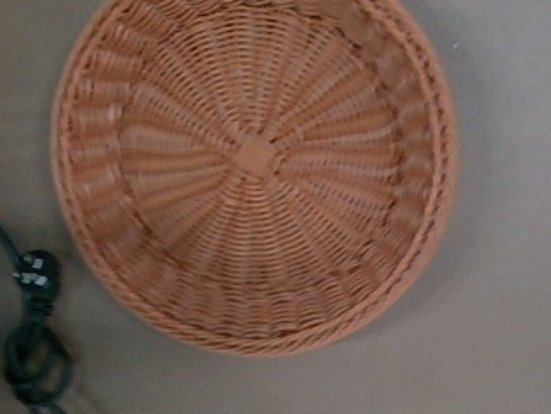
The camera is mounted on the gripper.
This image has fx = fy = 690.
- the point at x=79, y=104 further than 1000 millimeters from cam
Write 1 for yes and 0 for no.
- 0
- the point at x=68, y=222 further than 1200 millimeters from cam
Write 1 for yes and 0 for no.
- 0
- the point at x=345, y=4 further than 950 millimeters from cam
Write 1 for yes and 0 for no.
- 0
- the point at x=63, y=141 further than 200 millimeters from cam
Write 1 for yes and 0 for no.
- 1
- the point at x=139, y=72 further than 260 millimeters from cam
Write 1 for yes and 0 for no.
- 1
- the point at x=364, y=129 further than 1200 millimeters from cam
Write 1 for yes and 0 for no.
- 0
